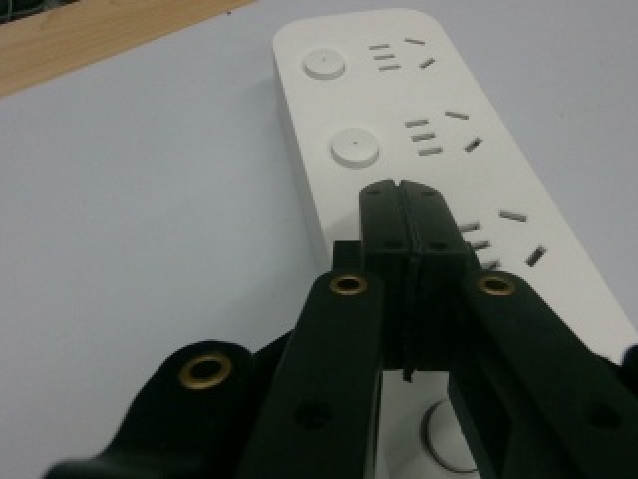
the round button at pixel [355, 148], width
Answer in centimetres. 1.4 centimetres or so.
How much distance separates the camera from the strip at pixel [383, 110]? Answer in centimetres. About 14.4 centimetres.
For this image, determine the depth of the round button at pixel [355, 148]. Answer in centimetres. 13.2 centimetres.
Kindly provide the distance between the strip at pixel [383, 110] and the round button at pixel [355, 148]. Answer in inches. Looks like 0.9 inches.
